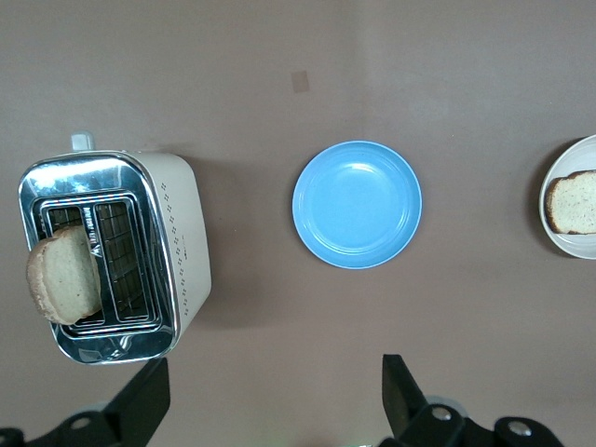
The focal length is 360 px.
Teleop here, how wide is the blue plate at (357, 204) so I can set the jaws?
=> Approximately 19.9 cm
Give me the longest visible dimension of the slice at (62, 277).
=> Approximately 9.4 cm
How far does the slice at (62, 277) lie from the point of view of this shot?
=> Approximately 38.3 cm
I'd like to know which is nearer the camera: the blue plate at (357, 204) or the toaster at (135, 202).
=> The toaster
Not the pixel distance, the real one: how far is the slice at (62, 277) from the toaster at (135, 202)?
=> Approximately 11.0 cm
